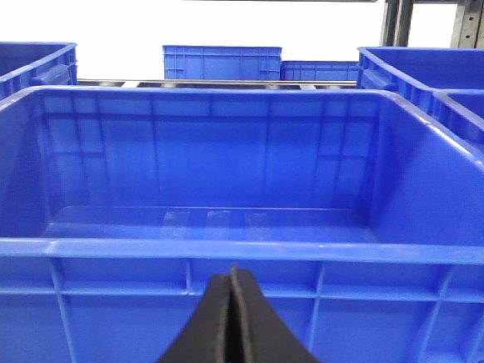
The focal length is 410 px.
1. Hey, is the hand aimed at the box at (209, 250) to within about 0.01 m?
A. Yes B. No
B.
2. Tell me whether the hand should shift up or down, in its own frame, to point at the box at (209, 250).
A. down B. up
A.
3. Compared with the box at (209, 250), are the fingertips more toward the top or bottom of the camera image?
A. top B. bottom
B.
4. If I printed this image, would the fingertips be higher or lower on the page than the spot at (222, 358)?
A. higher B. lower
A.
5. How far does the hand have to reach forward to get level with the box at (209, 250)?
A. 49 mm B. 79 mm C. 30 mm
B.
